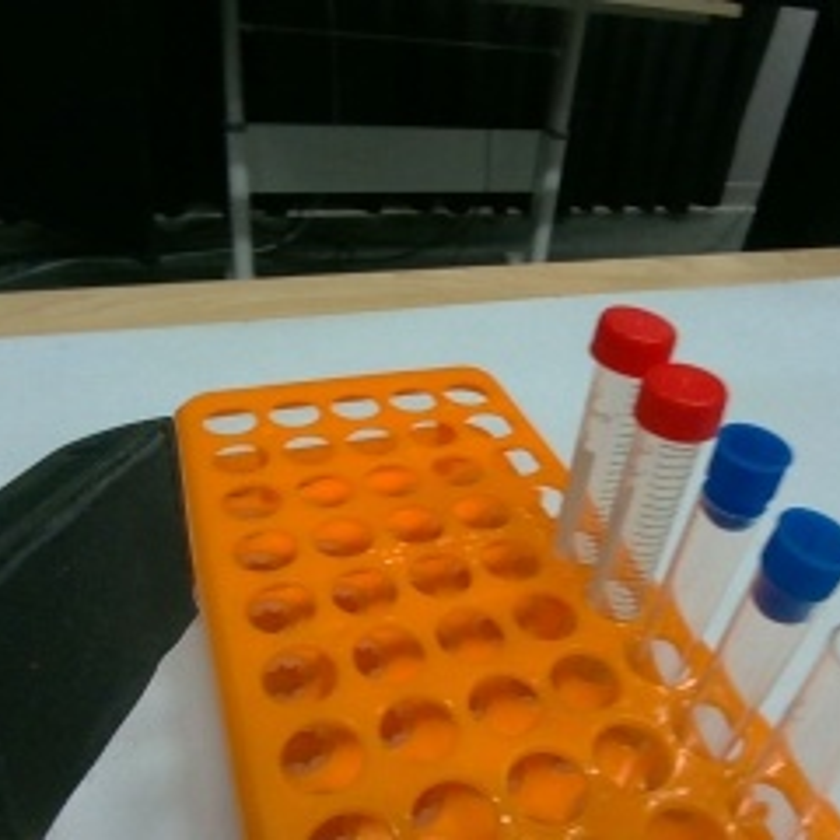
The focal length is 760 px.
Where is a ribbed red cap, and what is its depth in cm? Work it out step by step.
Location: (631, 341)
Edges: (595, 329), (668, 354)
Span in the image = √((668 - 595)² + (354 - 329)²) = 77 px
Actual span ≈ 1.9 cm
Depth = focal length × actual span / span in the image = 760 × 1.9 / 77 = 18.8 cm
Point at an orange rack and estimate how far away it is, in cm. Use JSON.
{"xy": [442, 708], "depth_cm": 18.4}
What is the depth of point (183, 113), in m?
1.96
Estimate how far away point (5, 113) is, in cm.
160.9
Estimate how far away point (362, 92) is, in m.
1.92
